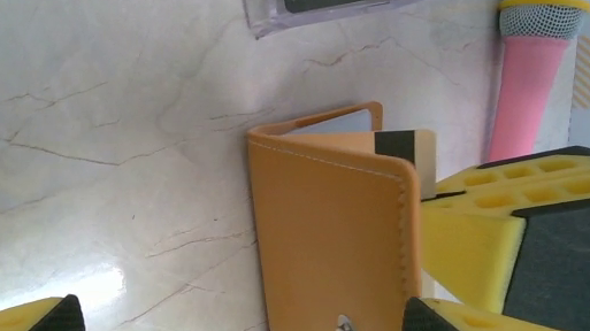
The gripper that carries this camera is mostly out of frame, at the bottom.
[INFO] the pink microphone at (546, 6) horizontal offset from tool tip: 7.7 inches right
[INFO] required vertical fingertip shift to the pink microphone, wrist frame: 1.2 inches up
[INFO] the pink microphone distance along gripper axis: 9.0 inches
